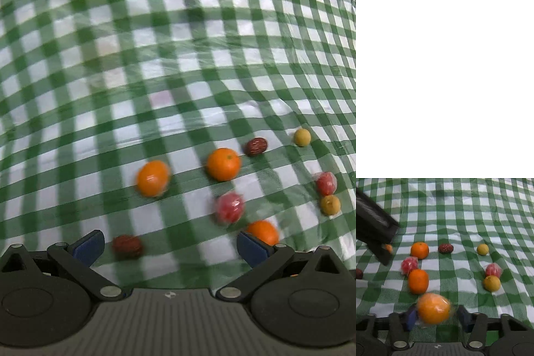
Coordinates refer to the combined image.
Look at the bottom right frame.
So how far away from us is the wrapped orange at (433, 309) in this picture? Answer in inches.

5.1

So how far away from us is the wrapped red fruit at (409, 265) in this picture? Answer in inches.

8.1

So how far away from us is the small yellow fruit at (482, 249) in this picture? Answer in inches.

10.7

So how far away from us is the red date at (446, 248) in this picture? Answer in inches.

10.5

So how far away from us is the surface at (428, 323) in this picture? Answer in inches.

5.2

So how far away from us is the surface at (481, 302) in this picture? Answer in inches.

6.6

